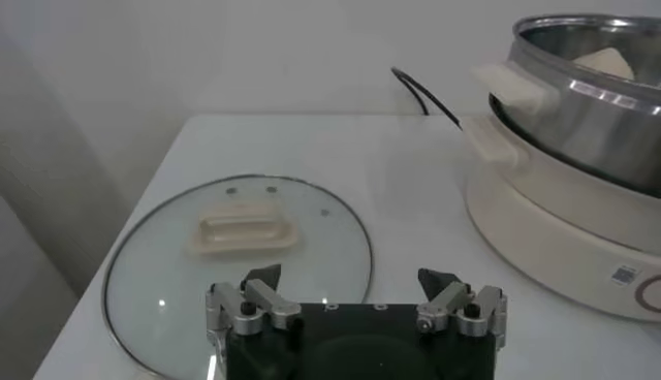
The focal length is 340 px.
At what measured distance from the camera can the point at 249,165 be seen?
0.515 m

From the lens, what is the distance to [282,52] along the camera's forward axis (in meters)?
0.578

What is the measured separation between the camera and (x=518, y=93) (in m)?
0.288

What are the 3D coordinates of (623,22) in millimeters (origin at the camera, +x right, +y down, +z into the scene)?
(341, -198, 395)

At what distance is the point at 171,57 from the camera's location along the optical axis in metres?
0.572

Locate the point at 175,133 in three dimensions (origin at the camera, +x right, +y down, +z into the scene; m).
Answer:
(-0.305, -0.112, 0.656)

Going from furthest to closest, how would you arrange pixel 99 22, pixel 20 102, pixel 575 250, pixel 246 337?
pixel 20 102 → pixel 99 22 → pixel 575 250 → pixel 246 337

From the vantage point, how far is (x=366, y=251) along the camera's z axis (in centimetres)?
39.1

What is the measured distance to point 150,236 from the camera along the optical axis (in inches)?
15.35

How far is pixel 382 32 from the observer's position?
0.567 meters

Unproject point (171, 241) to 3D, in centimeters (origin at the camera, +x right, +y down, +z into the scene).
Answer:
(-18.3, 5.6, 38.6)

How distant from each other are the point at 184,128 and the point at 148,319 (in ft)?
1.220

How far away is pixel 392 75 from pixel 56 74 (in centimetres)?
58.5

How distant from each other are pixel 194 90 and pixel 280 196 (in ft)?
0.998

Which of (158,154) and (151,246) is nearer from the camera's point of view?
(151,246)

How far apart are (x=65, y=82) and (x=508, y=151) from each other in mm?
702

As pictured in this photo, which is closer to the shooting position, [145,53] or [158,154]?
[145,53]

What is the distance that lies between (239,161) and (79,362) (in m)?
0.313

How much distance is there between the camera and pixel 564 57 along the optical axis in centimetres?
40.6

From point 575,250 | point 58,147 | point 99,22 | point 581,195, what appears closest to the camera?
point 581,195

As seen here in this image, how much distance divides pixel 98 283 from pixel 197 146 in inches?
10.57

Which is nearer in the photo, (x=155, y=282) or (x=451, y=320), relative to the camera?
(x=451, y=320)

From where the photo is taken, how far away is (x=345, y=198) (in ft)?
1.532
